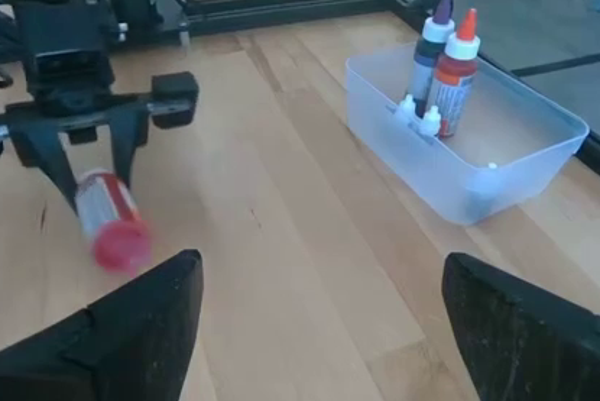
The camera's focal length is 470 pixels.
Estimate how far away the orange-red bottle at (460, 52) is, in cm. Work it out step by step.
Real size: about 9.4 cm
Edge pixels: (441, 113), (475, 10)
Apparent size = sqrt((475 - 441)^2 + (113 - 10)^2) = 108 px
Distance from the camera = focal length * real size / apparent size = 470 * 9.4 / 108 = 40.9 cm
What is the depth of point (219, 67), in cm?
56.8
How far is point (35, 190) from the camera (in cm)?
40.4
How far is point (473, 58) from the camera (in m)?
0.423
